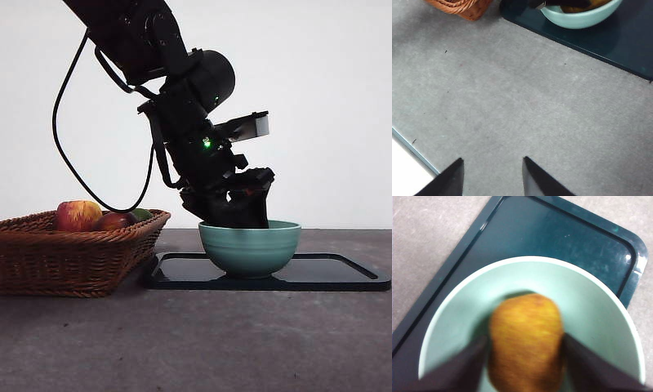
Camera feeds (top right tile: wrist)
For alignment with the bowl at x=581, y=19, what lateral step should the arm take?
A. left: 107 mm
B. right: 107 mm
B
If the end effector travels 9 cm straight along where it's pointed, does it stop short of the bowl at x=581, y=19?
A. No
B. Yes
B
